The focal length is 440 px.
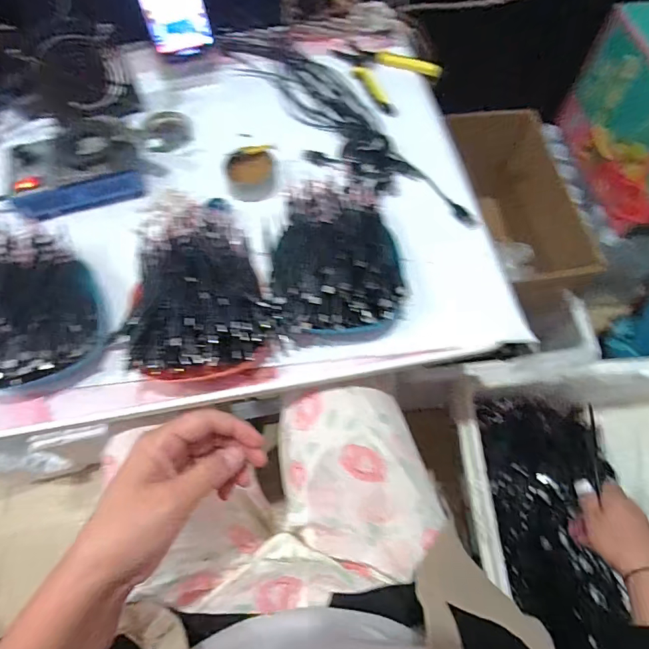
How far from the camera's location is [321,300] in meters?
0.411

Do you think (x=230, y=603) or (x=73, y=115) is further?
(x=73, y=115)

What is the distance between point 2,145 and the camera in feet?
1.845

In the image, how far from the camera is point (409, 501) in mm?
439

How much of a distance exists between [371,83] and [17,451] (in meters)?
0.883

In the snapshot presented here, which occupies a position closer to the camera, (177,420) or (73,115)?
(177,420)

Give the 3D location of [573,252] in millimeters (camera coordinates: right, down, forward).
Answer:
(413, -119, 723)

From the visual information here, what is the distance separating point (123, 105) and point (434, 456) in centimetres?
80.1

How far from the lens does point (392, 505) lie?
0.429 meters

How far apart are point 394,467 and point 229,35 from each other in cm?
66.4

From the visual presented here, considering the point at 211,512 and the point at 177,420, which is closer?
the point at 177,420

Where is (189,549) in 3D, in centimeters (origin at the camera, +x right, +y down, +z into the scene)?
(-13.5, 22.6, 43.6)

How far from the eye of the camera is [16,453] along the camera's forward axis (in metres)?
0.811

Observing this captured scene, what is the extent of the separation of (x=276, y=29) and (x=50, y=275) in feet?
1.702

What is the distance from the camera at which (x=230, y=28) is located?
668 millimetres

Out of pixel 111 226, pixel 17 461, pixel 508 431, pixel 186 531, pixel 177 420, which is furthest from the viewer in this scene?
pixel 17 461

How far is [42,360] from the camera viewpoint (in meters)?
0.396

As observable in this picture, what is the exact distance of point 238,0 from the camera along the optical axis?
25.57 inches

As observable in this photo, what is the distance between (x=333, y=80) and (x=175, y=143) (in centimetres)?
23.9

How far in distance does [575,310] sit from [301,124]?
21.79 inches

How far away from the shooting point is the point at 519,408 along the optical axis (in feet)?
2.205

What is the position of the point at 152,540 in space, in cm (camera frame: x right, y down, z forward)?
(-10.6, 13.3, 26.7)

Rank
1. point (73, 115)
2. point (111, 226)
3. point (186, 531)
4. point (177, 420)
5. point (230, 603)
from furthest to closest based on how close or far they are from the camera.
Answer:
point (73, 115) → point (111, 226) → point (186, 531) → point (230, 603) → point (177, 420)
